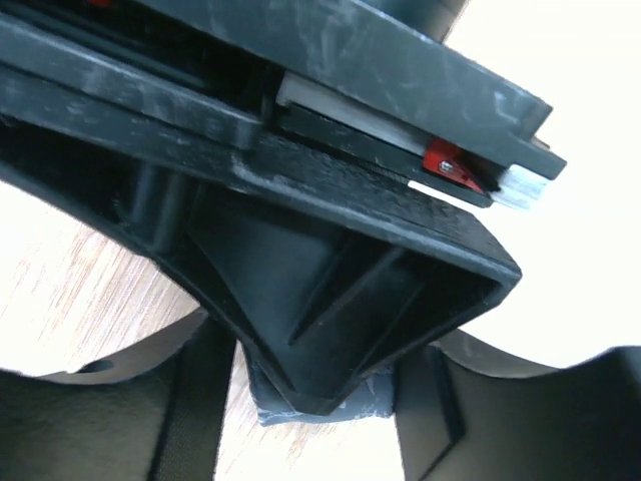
Prompt: How far does the camera sit from the spot at pixel x=420, y=345? Reply in plain English.
Response: Close to 0.088m.

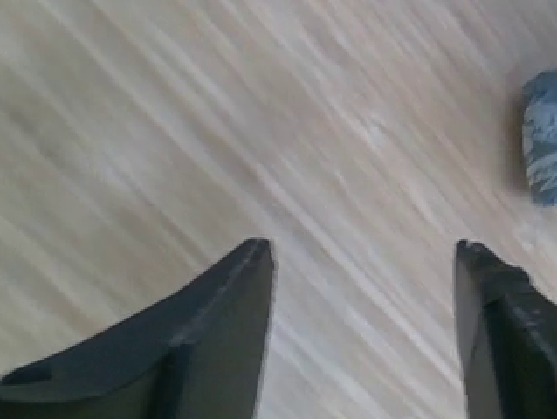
Prompt: How far does the camera sit from the spot at pixel x=311, y=299? Reply in plain English.
Response: Close to 0.220m.

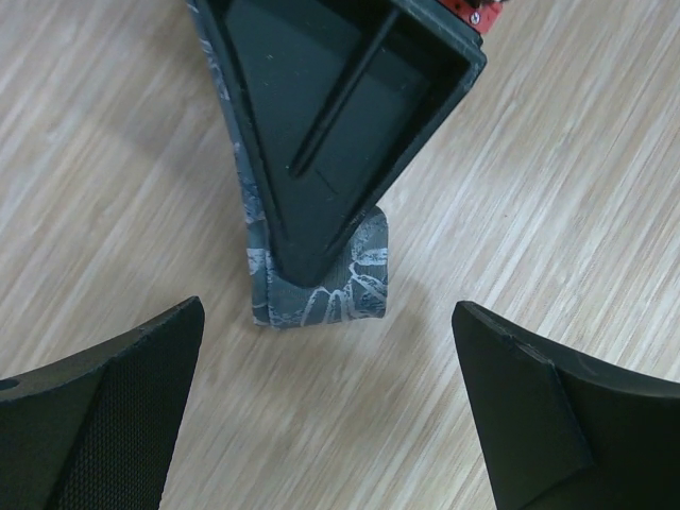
Prompt: How far does the camera sit from the spot at pixel x=534, y=62? Reply in plain English.
Response: Close to 0.181m.

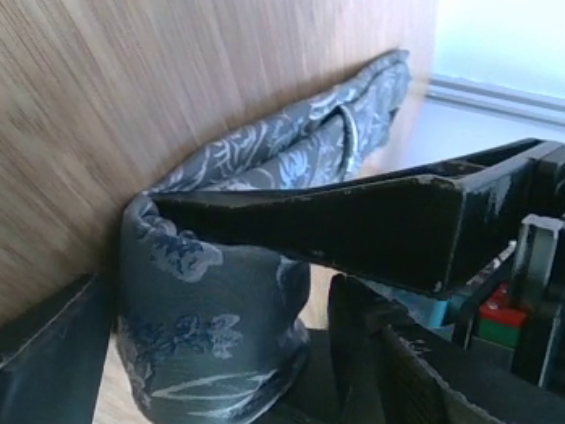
Prompt: How far does the camera sit from the spot at pixel x=514, y=118? Reply in plain English.
Response: Close to 0.847m.

